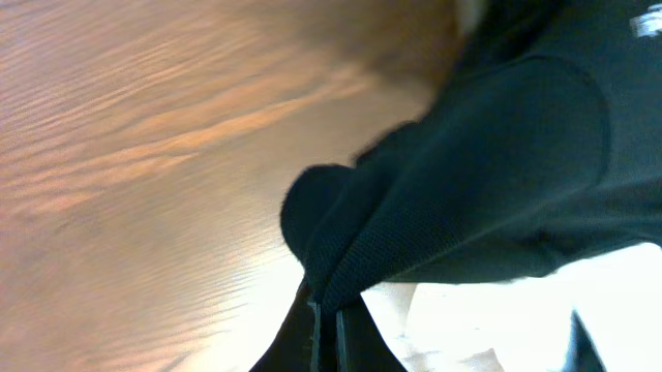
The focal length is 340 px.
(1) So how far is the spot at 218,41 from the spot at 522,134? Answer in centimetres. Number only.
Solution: 27.3
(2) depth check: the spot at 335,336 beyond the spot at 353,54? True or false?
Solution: False.
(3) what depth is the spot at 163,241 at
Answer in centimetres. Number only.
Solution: 33.1
